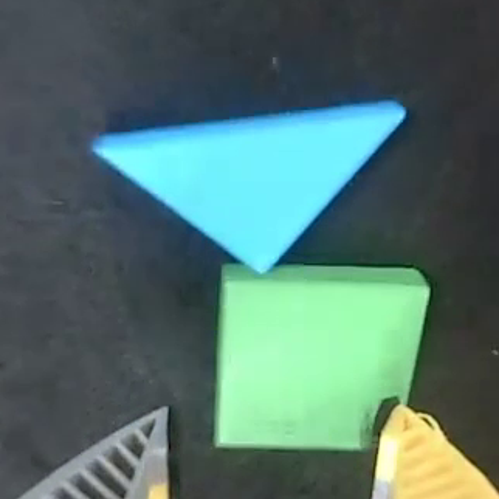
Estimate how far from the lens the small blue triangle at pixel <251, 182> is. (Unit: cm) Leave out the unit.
11.0
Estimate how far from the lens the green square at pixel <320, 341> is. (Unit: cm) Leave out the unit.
12.6
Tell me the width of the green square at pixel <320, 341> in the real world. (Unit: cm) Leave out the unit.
3.5
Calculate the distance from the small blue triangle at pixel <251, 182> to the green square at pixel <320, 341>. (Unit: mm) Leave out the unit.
32
